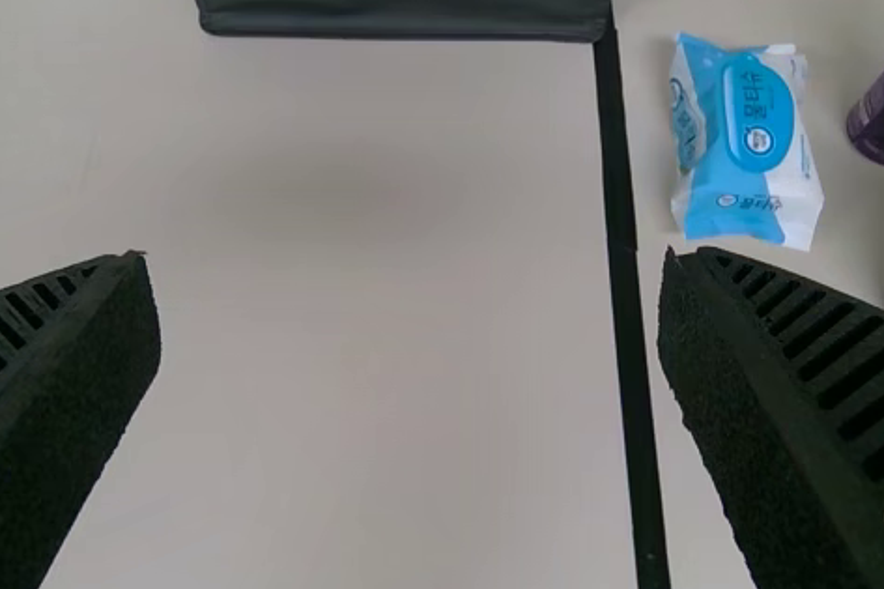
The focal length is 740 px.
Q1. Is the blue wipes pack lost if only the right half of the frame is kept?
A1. no

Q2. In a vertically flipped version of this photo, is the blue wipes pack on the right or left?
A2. right

